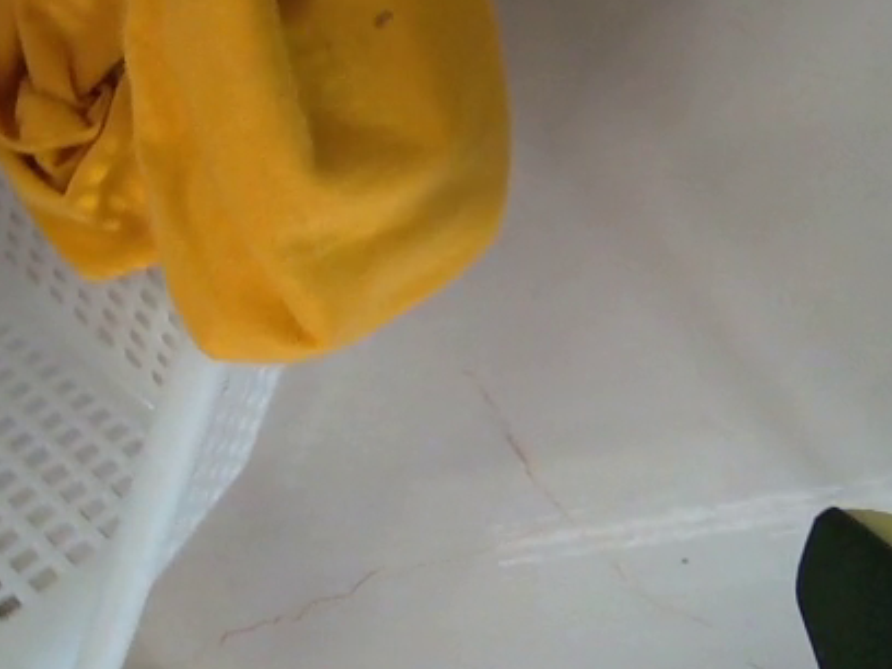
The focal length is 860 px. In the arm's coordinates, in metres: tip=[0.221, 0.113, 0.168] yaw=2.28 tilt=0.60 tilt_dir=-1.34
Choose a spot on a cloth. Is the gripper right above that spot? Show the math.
Cloth: at (228, 38)
Going straight down, the gripper lands at: (694, 273)
Offset right in the picture ≈ -0.058 m
Offset up in the picture ≈ 0.057 m
Picture right, in the arm's axes = (cos(yaw), sin(yaw)) = (cos(2.28), sin(2.28)) = (-0.651, 0.759)
Picture up, in the arm's axes = (-sin(yaw), cos(yaw)) = (-0.759, -0.651)
Move = offset right · picture right + offset up · picture up = -0.058 · (-0.651, 0.759) + 0.057 · (-0.759, -0.651) = (-0.006, -0.081) m
Target = tip + move = (0.221, 0.113) + (-0.006, -0.081) = (0.215, 0.032) m
Length of the move = √((-0.006)² + (-0.081)²) = 0.081 m
Lined up (within 0.02 m)? 0.081 ≥ 0.02, so no
